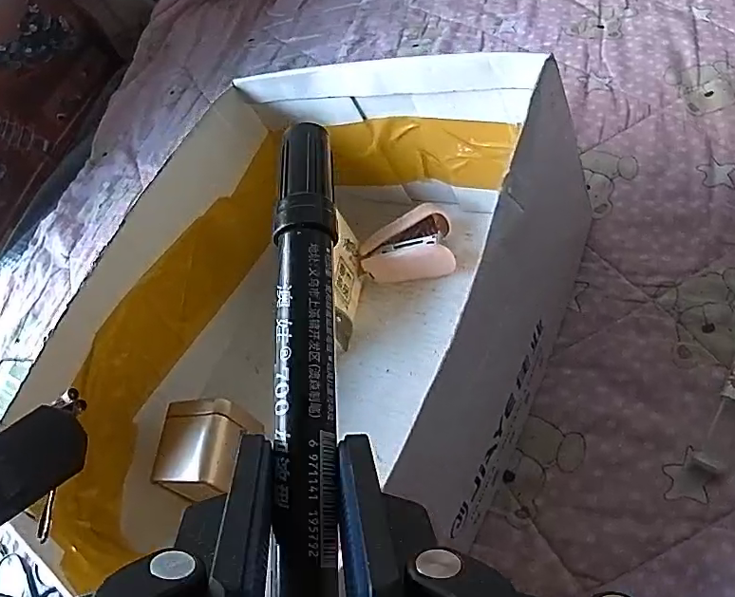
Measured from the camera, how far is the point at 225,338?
15.71 inches

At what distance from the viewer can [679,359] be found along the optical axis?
26.3 cm

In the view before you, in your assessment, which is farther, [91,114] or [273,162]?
[91,114]

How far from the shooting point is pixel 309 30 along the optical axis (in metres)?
0.636

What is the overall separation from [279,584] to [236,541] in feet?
0.102

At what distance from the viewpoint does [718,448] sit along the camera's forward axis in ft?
0.756

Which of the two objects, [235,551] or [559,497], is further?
[559,497]

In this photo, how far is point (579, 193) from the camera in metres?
0.298

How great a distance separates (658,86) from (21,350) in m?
0.634

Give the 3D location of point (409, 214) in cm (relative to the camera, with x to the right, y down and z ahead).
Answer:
(2.7, -5.2, 36.5)

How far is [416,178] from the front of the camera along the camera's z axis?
37.4cm

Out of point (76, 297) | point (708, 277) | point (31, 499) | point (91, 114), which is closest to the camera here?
point (31, 499)

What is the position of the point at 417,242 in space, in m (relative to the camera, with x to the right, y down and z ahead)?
(0.031, -0.034, 0.355)

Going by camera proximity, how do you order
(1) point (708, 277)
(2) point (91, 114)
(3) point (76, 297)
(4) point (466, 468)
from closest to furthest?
(4) point (466, 468)
(1) point (708, 277)
(3) point (76, 297)
(2) point (91, 114)

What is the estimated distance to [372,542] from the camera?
0.277 feet

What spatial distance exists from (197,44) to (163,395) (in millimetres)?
555

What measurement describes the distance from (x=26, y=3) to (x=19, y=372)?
605 mm

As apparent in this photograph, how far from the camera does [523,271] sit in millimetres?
231

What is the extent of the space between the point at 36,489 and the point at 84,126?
2.809 feet

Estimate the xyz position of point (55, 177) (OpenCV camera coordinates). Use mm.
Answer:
(-456, -182, 762)

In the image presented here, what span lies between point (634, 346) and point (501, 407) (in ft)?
0.310

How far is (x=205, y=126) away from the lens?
35.6 cm

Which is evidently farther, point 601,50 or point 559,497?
point 601,50
